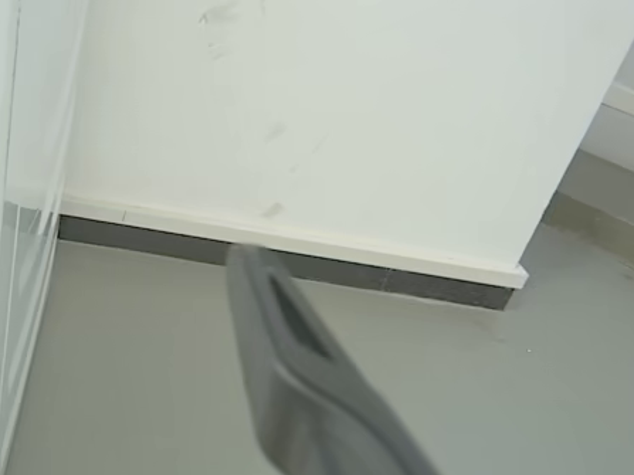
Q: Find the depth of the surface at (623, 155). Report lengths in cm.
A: Approximately 163.7 centimeters.
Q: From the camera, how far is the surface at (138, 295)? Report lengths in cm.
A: 96.3 centimeters.
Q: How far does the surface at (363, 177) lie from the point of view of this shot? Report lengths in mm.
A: It's 1043 millimeters away.
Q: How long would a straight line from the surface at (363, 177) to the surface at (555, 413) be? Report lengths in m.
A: It comes to 0.379 meters.
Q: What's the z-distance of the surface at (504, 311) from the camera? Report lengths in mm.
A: Roughly 1197 millimeters from the viewpoint.
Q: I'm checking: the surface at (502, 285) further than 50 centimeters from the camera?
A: Yes.
